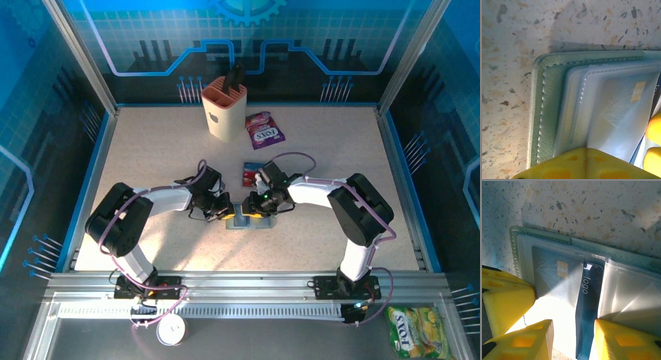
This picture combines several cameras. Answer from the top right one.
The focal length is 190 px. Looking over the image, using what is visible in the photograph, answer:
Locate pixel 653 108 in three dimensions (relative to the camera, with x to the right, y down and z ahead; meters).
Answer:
(0.052, 0.012, 0.118)

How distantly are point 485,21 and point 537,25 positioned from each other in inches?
0.59

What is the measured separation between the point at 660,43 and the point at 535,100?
7.4 cm

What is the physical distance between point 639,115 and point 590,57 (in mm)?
56

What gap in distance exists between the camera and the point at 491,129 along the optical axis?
7.0 cm

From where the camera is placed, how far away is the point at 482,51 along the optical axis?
0.056 meters

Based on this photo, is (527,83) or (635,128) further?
(635,128)

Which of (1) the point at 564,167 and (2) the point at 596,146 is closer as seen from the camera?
(1) the point at 564,167

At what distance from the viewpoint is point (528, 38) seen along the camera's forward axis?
6.2 centimetres

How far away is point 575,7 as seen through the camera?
65 millimetres

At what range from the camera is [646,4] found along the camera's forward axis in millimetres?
82

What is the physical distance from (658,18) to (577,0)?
1.89 inches

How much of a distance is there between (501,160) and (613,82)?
0.057 metres

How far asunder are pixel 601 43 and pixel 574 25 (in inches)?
0.64

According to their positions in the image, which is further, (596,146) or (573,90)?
(596,146)

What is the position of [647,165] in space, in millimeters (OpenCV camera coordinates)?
(41, 41, 101)

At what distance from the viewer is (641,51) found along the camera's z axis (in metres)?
0.093

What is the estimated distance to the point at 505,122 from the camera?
7.1 cm

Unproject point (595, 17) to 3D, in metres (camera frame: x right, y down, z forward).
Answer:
(0.009, -0.027, 0.071)

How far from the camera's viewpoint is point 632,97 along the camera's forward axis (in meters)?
0.099

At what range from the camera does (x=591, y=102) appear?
8.2cm
